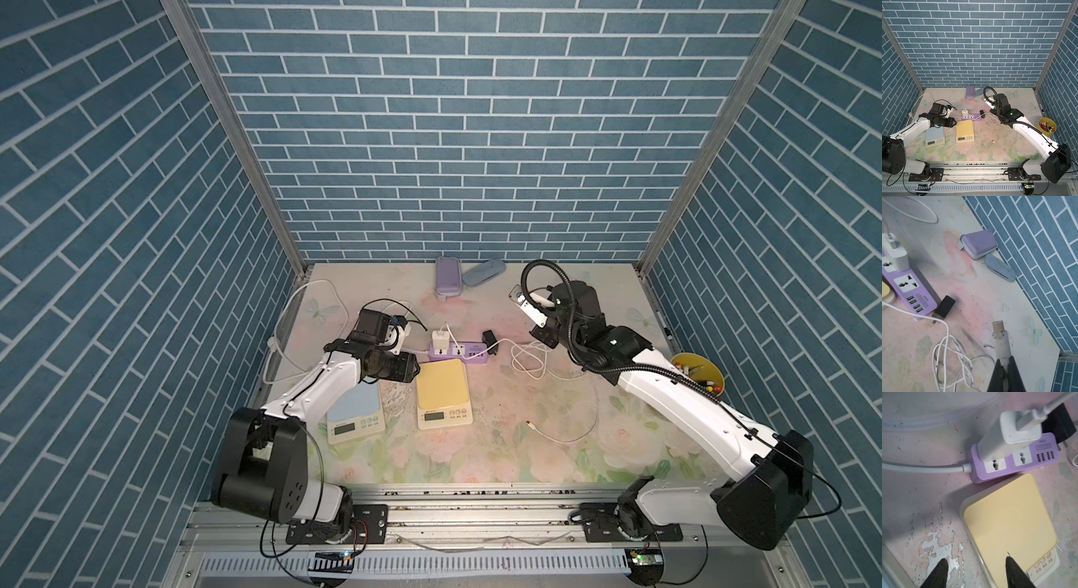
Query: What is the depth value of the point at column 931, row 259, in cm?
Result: ~37.4 centimetres
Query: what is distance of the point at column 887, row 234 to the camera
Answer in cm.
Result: ~24.0 centimetres
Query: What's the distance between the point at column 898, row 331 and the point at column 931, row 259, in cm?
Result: ~19.9 centimetres
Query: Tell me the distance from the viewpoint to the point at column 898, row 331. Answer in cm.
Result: ~28.5 centimetres
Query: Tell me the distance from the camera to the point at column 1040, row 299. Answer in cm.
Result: ~48.0 centimetres
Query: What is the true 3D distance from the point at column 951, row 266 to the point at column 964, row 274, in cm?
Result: ~4.6 centimetres
